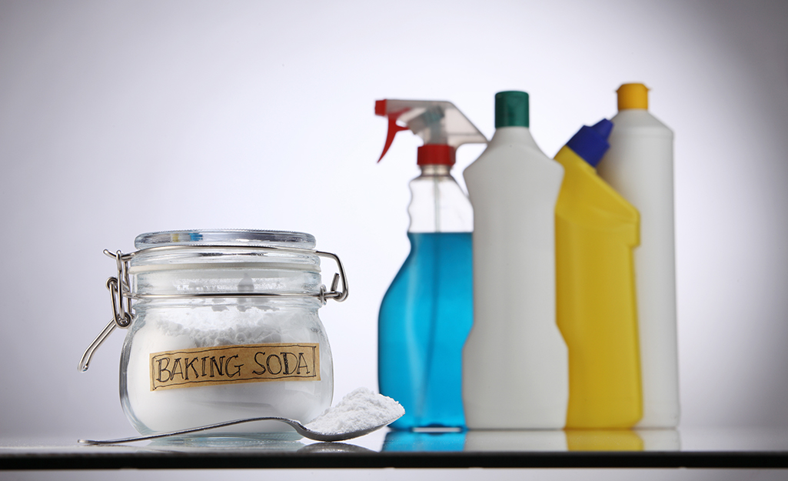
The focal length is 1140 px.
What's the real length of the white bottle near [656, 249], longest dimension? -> 25.7 centimeters
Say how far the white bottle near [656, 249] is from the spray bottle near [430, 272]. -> 16.9 centimeters
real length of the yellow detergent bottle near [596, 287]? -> 22.1 centimeters
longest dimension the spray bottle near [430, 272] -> 24.3 centimeters
